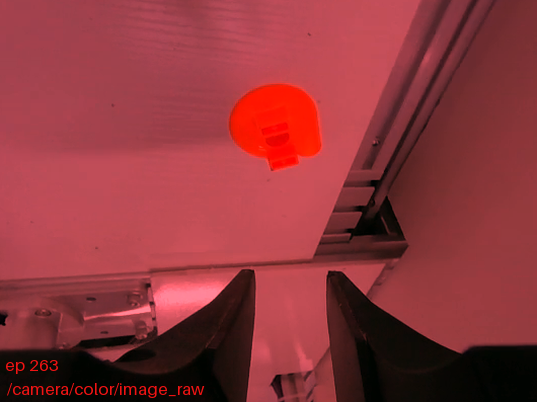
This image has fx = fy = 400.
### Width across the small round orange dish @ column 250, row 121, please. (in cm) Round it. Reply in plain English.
I'd put it at 5cm.

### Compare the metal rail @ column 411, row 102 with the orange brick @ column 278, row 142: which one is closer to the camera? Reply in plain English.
Looks like the orange brick.

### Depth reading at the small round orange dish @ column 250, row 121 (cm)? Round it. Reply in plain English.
Roughly 20cm.

